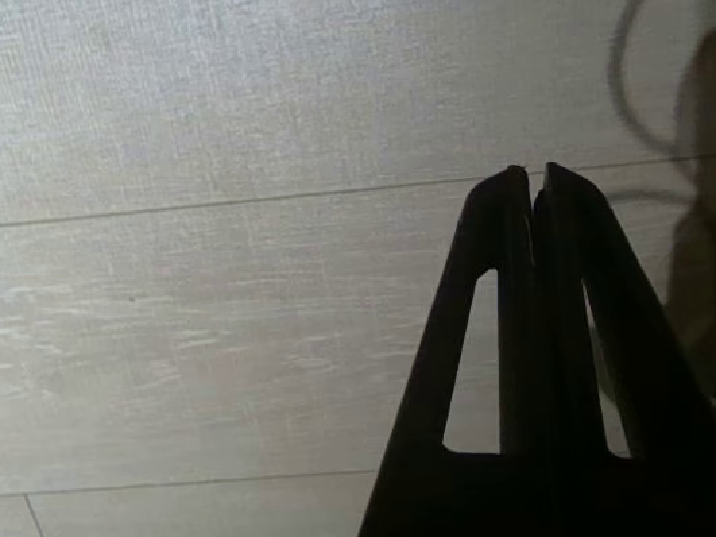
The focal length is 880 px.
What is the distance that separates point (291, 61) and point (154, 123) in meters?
0.085

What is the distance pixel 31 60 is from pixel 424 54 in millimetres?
208

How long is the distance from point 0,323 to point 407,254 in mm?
255

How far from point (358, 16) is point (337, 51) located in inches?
0.84

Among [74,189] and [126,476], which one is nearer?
[74,189]

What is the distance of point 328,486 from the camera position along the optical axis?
1.933ft

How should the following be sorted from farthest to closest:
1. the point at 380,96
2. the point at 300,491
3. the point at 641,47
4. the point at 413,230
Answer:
the point at 300,491 > the point at 413,230 > the point at 380,96 > the point at 641,47

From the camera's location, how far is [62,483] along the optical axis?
61.7 centimetres

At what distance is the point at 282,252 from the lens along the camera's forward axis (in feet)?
1.685

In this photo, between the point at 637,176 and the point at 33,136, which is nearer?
the point at 637,176

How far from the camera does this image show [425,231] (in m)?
0.494

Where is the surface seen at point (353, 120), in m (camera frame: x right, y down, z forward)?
(-0.001, -0.080, 0.471)

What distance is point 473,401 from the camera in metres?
0.534

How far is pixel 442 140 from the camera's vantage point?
0.470m

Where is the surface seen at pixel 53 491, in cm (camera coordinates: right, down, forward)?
(-20.2, 14.9, 62.4)

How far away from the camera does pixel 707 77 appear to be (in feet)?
1.427

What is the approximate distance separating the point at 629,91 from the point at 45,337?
14.81 inches

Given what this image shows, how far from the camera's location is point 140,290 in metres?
0.538

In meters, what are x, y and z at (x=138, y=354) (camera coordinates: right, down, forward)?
(-0.132, 0.051, 0.559)

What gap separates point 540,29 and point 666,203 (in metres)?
0.120

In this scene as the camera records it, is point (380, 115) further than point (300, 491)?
No

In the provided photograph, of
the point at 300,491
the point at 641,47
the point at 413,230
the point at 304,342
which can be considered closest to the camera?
the point at 641,47

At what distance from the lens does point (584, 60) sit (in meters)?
0.440
